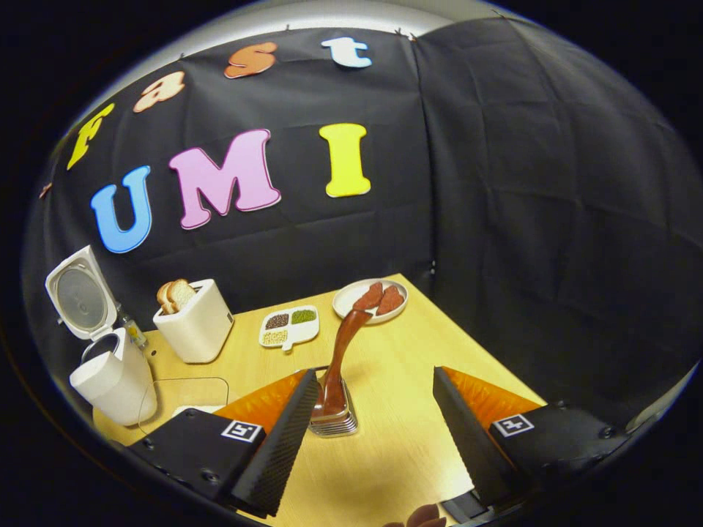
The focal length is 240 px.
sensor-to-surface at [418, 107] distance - 0.717 m
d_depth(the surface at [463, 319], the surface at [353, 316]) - 0.574 m
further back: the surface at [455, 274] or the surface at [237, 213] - The surface at [455, 274]
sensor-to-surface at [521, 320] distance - 0.618 m
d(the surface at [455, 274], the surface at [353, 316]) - 0.696 m
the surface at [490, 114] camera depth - 0.507 m
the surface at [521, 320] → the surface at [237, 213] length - 1.020 m
